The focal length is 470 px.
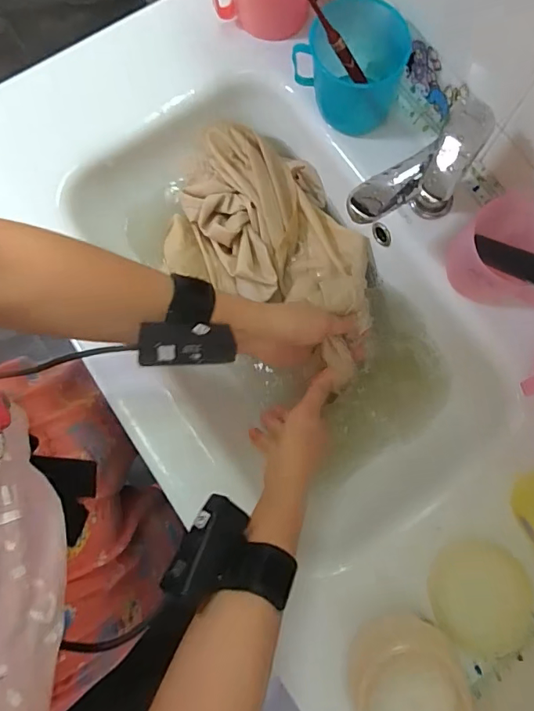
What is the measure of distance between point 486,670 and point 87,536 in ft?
1.235

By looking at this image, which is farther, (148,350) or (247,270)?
(247,270)

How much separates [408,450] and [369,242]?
0.837 feet

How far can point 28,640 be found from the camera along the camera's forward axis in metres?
0.250

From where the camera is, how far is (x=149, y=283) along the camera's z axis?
380 millimetres

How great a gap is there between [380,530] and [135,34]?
635 mm

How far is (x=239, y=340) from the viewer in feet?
1.396

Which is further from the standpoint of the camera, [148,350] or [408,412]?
[408,412]

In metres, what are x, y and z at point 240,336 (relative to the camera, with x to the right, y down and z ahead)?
(-0.021, -0.019, 0.422)

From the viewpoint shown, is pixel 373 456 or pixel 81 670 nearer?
pixel 81 670

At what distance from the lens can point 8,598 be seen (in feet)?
0.825

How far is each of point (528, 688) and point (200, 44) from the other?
2.408ft

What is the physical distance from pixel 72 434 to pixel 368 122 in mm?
446

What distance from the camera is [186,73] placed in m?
0.563

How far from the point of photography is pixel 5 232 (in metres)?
0.331

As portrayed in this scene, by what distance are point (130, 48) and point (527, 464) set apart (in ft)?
2.172

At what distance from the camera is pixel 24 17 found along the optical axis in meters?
1.545

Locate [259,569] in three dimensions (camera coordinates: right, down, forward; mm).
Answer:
(-2, 154, 362)

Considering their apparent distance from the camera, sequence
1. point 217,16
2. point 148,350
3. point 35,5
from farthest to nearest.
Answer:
point 35,5
point 217,16
point 148,350

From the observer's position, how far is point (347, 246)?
0.547m

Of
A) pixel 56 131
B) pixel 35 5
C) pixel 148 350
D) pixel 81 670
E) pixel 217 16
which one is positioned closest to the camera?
pixel 148 350

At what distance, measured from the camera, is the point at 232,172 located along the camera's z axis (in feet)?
1.838

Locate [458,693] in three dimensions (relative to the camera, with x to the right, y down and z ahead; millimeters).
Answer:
(164, 283, 404)
